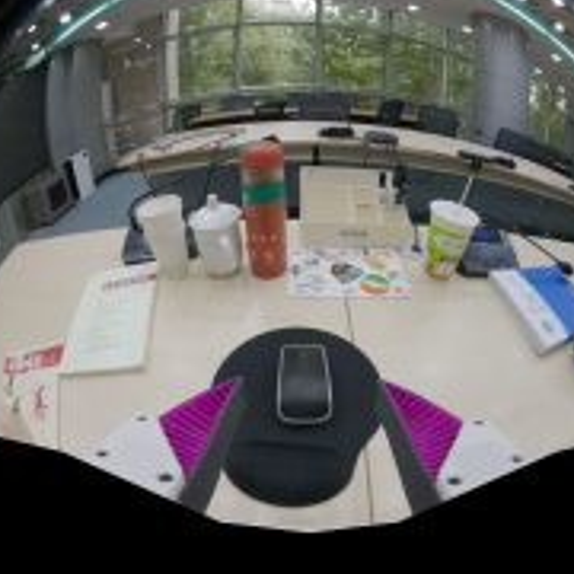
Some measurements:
the point at <486, 119> distance from lens = 249.9 cm
deeper of the point at <173, 218> and the point at <317, 259> = The point at <317, 259>
less depth (the point at <263, 164> vs the point at <355, 282>) = The point at <263, 164>
viewer distance to the point at <148, 371> = 34.6 cm
the point at <103, 342> depth from viewpoint = 36.8 cm
